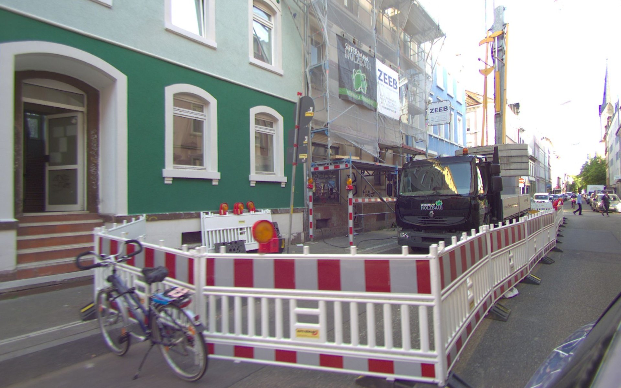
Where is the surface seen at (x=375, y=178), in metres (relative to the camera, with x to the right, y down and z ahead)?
(2.97, -0.49, 13.94)

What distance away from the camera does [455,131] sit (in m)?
22.9

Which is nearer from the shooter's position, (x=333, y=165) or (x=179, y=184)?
(x=179, y=184)

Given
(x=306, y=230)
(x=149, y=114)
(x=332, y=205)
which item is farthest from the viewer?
(x=332, y=205)

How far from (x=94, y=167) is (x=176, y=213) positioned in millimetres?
1911

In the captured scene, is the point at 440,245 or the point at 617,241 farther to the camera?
the point at 617,241

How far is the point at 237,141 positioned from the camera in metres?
8.42

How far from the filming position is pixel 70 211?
6443mm

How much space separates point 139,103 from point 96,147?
135 centimetres

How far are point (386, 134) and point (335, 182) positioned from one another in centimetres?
437

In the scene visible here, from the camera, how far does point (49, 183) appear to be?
7.68m

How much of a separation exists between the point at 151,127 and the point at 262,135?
4783 millimetres

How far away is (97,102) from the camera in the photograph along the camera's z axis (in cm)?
684

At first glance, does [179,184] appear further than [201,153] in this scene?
No

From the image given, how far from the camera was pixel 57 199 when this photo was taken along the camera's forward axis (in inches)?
303

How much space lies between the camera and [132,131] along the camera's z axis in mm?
6463

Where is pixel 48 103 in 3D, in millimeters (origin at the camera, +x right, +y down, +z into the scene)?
(-5128, -1663, 6375)

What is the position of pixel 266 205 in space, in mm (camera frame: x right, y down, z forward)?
(-1143, 412, 9125)

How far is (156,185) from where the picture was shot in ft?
22.3

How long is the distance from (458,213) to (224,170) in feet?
18.9

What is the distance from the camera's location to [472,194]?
24.8 ft

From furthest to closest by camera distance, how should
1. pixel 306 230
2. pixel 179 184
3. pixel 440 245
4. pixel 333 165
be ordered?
pixel 306 230 → pixel 333 165 → pixel 440 245 → pixel 179 184

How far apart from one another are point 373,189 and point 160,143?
9.17 metres
